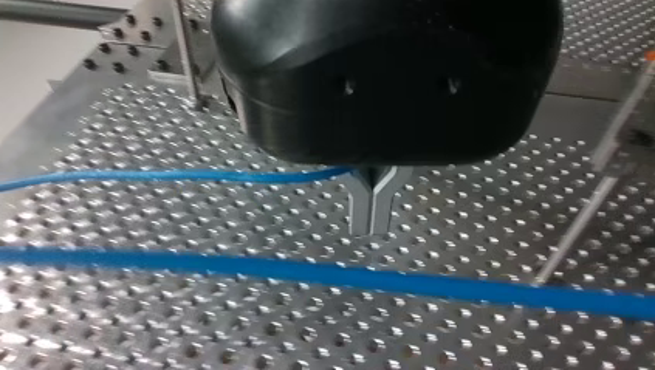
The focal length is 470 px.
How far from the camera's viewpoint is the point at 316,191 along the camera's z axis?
351 millimetres

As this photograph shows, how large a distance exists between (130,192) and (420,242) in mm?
211

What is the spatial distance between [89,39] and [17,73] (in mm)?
98

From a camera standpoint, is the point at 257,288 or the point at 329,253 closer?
the point at 257,288

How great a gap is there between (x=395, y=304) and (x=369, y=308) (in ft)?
0.061

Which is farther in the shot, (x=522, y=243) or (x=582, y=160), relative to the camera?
(x=582, y=160)

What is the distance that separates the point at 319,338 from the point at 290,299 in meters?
0.031

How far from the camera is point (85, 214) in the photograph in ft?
1.085

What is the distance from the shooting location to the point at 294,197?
34.6 cm

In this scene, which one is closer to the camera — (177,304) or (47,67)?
(177,304)

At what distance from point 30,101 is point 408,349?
408 mm

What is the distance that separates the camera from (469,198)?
0.349m

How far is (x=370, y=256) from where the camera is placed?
31.1cm

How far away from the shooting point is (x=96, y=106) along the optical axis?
41.7 cm

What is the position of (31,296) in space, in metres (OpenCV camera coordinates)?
(-0.178, 0.067, 0.285)

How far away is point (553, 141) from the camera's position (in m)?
0.397

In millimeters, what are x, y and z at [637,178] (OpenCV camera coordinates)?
(243, -5, 369)

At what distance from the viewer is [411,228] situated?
12.93 inches

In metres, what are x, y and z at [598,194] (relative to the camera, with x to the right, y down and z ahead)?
(0.139, 0.005, 0.240)

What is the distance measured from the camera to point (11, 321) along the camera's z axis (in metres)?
0.273

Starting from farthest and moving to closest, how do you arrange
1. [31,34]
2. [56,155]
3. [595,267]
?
[31,34] → [56,155] → [595,267]

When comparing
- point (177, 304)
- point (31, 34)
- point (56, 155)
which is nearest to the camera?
point (177, 304)

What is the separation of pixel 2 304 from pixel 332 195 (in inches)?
8.56
